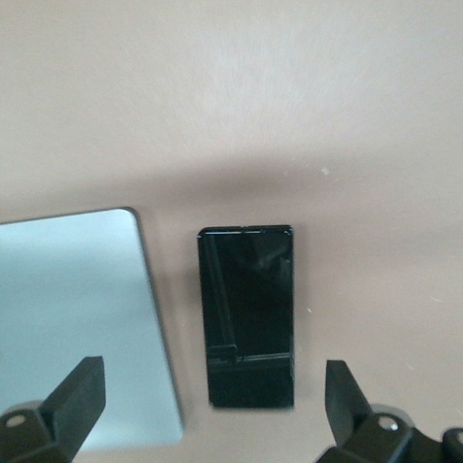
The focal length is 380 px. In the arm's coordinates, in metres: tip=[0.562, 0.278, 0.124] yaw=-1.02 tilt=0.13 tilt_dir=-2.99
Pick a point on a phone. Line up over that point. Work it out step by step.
Phone: pixel (245, 261)
Where the gripper would land: (236, 273)
Error right in the picture: about 0.007 m
Error up in the picture: about 0.010 m
Picture right, in the arm's axes = (cos(yaw), sin(yaw)) = (cos(-1.02), sin(-1.02)) = (0.523, -0.852)
Picture up, in the arm's axes = (-sin(yaw), cos(yaw)) = (0.852, 0.523)
Move = error right * picture right + error up * picture up = 0.007 * (0.523, -0.852) + 0.010 * (0.852, 0.523) = (0.012, -0.001) m
Target = tip + move = (0.562, 0.278) + (0.012, -0.001) = (0.574, 0.277) m
Length of the move = sqrt(0.012^2 + (-0.001)^2) = 0.012 m
Already lined up (within 0.02 m)? 0.012 < 0.02, so yes
